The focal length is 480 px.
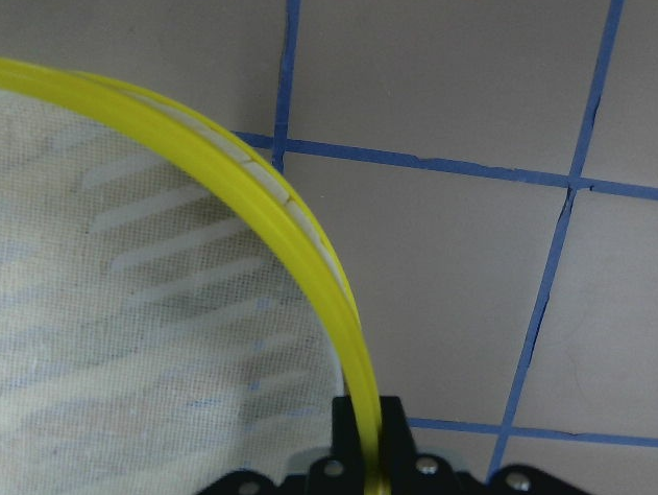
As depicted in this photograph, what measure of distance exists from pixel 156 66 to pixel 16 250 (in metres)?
0.21

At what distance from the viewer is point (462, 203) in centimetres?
38.9

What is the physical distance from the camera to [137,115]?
4.52 inches

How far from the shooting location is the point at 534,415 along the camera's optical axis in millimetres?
452

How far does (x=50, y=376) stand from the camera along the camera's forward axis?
0.20 metres

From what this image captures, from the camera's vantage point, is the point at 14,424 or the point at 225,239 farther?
the point at 14,424

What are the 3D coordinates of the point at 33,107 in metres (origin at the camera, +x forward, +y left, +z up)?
(0.168, 0.103, 0.049)

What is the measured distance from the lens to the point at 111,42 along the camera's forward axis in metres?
0.35

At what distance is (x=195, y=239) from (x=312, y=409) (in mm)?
79

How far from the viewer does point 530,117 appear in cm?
37.0

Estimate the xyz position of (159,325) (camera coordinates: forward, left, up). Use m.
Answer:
(0.199, 0.070, -0.032)

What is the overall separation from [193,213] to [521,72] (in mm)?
292

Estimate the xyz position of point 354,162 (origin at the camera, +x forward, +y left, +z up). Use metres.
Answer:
(0.378, -0.020, 0.067)

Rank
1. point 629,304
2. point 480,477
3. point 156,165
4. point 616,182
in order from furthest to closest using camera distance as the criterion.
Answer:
point 480,477 > point 629,304 > point 616,182 > point 156,165

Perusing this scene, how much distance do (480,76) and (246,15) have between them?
0.584ft

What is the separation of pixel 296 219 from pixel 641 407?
0.47 metres

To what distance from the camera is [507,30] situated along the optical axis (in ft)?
1.15

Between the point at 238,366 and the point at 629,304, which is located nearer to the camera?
the point at 238,366

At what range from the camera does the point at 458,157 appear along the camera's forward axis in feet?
1.24

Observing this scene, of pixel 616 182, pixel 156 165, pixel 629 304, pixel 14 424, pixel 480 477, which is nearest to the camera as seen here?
pixel 156 165

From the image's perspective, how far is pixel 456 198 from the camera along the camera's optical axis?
1.272ft

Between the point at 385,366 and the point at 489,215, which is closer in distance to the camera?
the point at 489,215

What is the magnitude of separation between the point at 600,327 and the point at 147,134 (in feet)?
1.42
